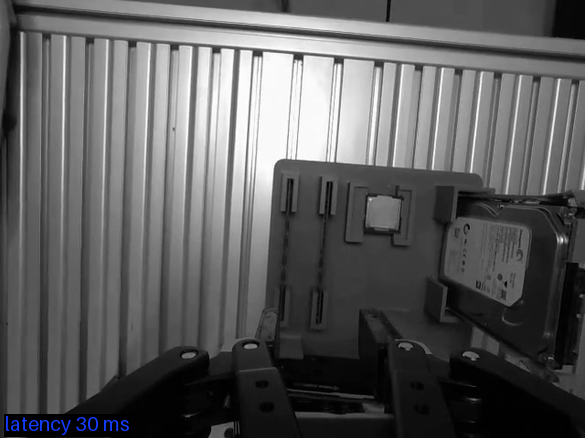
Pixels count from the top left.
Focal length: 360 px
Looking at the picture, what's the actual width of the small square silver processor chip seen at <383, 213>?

3.2 cm

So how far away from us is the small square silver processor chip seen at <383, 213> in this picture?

34.0 cm

